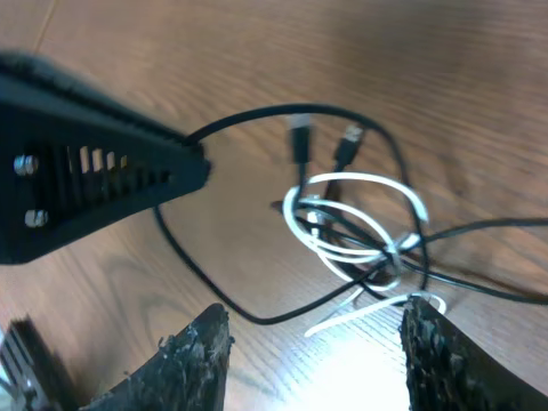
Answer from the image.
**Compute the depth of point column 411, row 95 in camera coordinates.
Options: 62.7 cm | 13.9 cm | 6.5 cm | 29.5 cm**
29.5 cm

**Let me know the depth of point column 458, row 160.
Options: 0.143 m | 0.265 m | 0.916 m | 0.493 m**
0.265 m

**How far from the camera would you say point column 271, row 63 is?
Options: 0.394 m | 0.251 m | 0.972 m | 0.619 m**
0.394 m

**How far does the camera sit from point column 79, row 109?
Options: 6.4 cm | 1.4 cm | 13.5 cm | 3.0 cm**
13.5 cm

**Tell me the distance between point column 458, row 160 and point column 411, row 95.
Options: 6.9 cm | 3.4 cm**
6.9 cm

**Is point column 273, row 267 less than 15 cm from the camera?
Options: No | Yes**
No

